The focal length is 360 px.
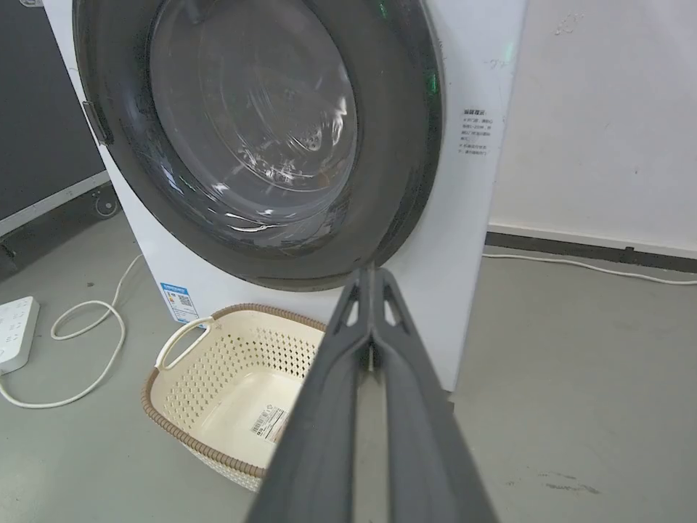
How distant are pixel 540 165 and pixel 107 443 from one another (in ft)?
3.53

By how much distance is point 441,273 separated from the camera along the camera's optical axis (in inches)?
18.91

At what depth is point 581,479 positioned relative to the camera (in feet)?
1.69

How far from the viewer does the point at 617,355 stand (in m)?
0.69

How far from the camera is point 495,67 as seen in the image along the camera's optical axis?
1.072 feet

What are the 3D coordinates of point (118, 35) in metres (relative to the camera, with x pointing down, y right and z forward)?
(-0.283, -0.289, 0.440)

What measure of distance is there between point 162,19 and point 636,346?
98.8cm

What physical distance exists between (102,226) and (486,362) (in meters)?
1.34

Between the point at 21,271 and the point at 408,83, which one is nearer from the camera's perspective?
the point at 408,83

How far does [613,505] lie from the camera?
0.48 metres

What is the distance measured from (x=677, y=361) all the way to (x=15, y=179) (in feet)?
5.46

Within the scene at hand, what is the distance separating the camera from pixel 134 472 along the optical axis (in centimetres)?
57.1

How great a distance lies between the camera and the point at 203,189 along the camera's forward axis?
0.55 metres

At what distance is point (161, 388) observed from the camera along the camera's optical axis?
0.55 metres

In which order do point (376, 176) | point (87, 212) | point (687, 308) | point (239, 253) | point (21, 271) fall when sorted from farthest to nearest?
point (87, 212) → point (21, 271) → point (687, 308) → point (239, 253) → point (376, 176)

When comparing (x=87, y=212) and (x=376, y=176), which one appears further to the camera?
(x=87, y=212)

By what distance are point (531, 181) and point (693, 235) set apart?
0.41 m

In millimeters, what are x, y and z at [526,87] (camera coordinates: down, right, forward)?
(-396, 402, 780)

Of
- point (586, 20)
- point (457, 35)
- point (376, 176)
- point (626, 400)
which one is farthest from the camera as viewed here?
point (586, 20)

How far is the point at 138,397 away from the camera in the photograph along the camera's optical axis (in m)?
0.68

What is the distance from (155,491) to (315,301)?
378 millimetres

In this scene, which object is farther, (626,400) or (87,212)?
(87,212)

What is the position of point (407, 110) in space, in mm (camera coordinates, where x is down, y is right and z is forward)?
(-148, 57, 343)
